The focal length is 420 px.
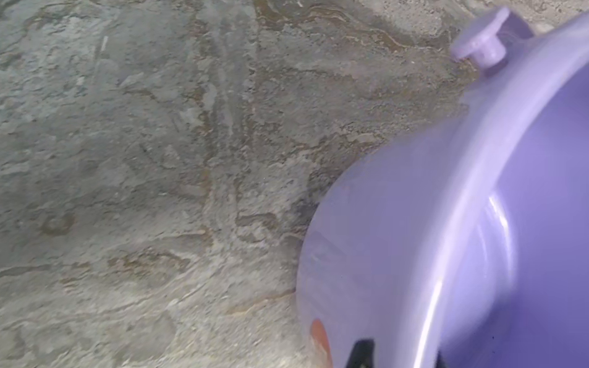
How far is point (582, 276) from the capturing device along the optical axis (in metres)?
0.181

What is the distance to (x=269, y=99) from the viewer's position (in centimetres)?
27.9

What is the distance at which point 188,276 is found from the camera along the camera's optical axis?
26.0 cm

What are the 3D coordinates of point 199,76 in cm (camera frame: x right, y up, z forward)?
(-5.4, 6.2, 27.0)

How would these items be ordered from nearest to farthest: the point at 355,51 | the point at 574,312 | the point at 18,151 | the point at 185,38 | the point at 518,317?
the point at 574,312
the point at 518,317
the point at 18,151
the point at 185,38
the point at 355,51

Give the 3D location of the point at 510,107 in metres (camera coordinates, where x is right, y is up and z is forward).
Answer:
(0.040, 0.013, 0.070)

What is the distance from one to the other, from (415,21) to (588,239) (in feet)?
0.678

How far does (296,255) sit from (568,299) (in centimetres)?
15.7

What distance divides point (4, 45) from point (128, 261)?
4.74 inches

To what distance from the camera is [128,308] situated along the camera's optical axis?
0.828 feet

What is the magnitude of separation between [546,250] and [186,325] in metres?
0.196

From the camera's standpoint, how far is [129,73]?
0.861ft

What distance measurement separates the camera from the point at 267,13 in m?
0.283

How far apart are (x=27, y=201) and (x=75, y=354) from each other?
7.4 cm

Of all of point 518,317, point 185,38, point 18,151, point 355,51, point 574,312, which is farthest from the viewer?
point 355,51

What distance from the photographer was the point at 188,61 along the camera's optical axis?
270mm

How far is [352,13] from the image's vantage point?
299 mm

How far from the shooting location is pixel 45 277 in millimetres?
247

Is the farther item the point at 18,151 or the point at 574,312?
the point at 18,151

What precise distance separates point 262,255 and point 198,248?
35mm

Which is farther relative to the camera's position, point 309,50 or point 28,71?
point 309,50

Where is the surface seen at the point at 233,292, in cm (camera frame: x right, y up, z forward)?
(-3.1, -5.6, 26.2)

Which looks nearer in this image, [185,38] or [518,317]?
[518,317]
